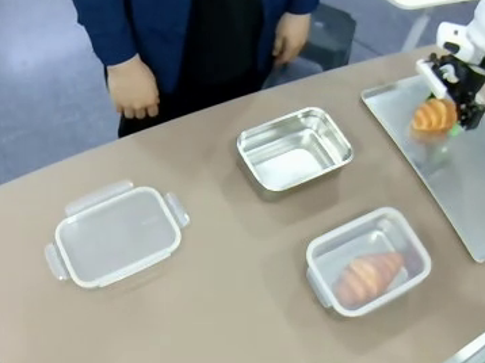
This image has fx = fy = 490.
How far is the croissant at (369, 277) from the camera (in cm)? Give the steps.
Physical size ≈ 7.0 cm
Edge pixels: (352, 260), (384, 292)
Size in pixels = sqrt((384 - 352)^2 + (292 - 260)^2) = 45 px
Distance from the camera = focal length * physical size / size in pixels = 490 * 7.0 / 45 = 76.2 cm
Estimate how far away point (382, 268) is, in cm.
72.9
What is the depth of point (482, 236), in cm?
80.9
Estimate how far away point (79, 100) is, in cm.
200.5
